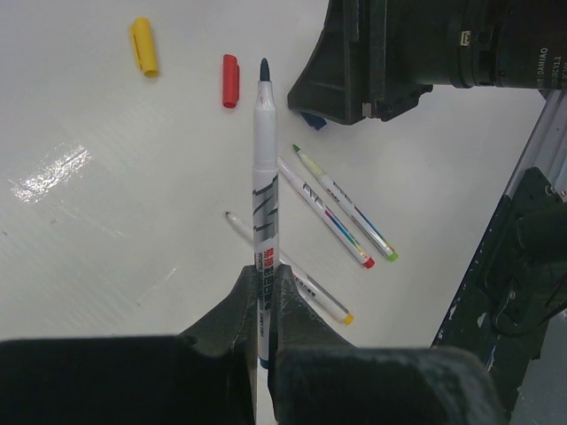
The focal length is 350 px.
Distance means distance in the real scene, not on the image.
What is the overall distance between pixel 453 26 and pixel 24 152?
0.25 m

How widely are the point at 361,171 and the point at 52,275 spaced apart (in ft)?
0.82

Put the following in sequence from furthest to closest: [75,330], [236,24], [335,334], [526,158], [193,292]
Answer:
[526,158]
[236,24]
[193,292]
[75,330]
[335,334]

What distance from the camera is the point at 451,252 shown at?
1.150 ft

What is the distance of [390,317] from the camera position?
0.980 feet

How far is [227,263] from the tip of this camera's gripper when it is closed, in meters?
0.10

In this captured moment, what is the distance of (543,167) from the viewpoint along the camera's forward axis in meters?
0.46

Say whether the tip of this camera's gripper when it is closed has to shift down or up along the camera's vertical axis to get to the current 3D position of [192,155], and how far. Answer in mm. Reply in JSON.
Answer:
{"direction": "up", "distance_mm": 69}

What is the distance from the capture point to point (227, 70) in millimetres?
270

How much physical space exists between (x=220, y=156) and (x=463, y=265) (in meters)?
0.27

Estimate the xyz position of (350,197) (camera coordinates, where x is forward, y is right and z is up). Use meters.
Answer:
(0.307, 0.055, 0.016)

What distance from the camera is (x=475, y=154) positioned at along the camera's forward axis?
0.40 m

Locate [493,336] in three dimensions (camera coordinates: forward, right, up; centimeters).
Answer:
(34.4, 20.7, -12.2)

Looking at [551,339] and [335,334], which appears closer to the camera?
[335,334]

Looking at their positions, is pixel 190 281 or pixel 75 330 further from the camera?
pixel 190 281

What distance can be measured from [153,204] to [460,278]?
29.9cm

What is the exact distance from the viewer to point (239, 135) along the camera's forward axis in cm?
27.2

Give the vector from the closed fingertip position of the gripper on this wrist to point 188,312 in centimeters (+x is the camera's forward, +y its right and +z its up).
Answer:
(7.9, -5.8, -3.9)

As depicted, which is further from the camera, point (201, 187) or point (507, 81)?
point (201, 187)

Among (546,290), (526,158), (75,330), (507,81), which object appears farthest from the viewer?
(526,158)

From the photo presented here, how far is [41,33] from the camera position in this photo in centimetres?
22.3

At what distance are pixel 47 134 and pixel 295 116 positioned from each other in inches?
7.19

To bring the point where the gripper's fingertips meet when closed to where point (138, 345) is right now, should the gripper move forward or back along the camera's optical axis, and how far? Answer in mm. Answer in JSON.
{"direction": "back", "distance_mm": 114}

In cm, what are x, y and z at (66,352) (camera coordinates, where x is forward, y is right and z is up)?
(3.3, -2.2, -1.3)

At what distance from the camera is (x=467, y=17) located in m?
0.17

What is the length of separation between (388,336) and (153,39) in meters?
0.30

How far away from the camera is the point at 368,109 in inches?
8.78
